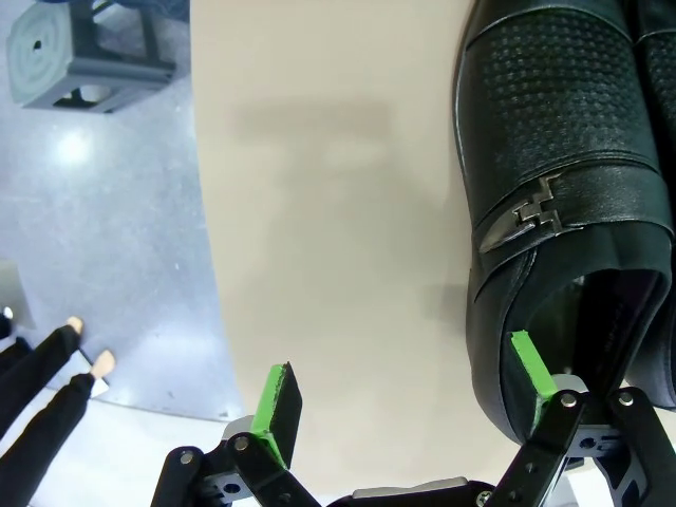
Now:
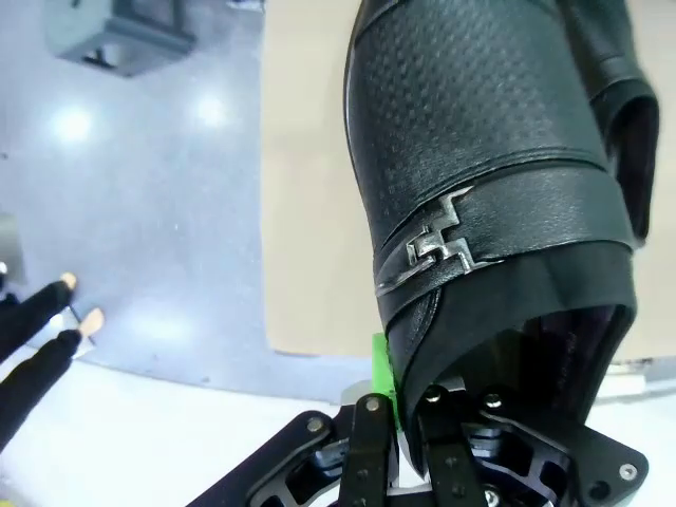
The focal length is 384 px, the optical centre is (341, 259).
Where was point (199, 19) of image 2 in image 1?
[176, 44]
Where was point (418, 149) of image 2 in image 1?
moved
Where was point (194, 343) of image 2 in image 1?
[209, 379]
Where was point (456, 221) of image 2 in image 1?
moved
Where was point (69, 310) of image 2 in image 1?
[79, 353]
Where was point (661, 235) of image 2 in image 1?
out of view
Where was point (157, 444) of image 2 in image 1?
hidden
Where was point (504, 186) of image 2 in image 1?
moved
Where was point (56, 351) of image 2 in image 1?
[71, 396]
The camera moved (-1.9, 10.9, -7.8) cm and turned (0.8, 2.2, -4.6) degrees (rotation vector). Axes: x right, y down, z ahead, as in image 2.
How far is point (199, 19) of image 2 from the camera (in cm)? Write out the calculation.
Match in image 1: (176, 44)
Lens distortion: too large to triangulate
Depth ≈ 105.3 cm
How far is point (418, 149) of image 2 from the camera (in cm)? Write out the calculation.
Match in image 1: it moved, so can't triangulate
Depth ≈ 10.9 cm
